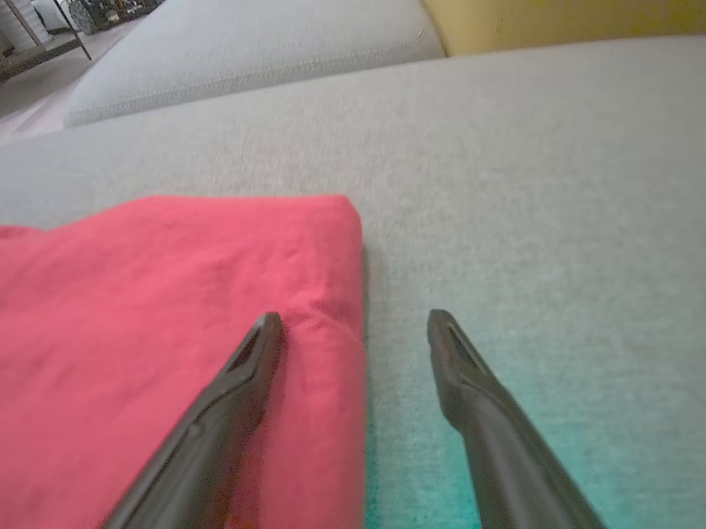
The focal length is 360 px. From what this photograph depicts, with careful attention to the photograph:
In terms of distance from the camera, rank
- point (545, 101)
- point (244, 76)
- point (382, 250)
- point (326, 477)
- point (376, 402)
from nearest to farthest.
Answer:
1. point (326, 477)
2. point (376, 402)
3. point (382, 250)
4. point (545, 101)
5. point (244, 76)

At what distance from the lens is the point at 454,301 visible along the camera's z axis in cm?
13.2

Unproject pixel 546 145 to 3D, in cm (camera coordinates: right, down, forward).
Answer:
(9.8, -6.0, 18.9)

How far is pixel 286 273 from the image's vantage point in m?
0.115

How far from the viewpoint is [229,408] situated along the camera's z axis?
74 millimetres

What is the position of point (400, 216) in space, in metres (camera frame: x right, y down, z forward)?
(0.021, -0.021, 0.165)

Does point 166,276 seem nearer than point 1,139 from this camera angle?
Yes

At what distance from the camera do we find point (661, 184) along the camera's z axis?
161 millimetres

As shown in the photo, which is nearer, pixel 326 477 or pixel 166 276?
pixel 326 477

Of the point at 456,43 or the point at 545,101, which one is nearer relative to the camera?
the point at 545,101

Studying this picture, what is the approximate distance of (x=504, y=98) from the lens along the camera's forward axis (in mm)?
232

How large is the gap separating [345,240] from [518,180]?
0.097 meters

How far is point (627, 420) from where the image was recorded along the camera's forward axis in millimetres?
101

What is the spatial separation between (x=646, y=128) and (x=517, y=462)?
209 millimetres

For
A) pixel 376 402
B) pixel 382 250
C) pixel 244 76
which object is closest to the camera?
pixel 376 402

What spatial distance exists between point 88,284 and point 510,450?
13.0 centimetres

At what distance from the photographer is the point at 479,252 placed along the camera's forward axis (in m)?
0.145

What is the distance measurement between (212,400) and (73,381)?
5.2cm

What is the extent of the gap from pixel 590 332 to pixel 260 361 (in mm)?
106

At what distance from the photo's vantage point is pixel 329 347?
0.100 metres

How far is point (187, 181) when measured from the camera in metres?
0.212

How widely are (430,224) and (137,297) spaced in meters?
0.115

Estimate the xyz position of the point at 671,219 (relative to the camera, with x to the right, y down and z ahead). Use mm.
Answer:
(129, -18, 147)
